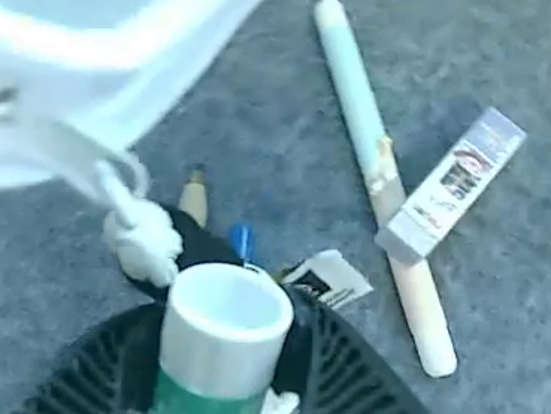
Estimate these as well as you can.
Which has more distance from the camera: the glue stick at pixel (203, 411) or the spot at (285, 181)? The spot at (285, 181).
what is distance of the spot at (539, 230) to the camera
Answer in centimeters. 23.2 cm.
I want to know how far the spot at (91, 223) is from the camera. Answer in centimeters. 25.6 cm.
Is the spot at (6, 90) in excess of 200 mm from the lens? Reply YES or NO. NO.
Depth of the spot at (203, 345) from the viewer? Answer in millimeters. 111 mm.
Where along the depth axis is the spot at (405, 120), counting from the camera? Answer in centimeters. 24.9 cm.
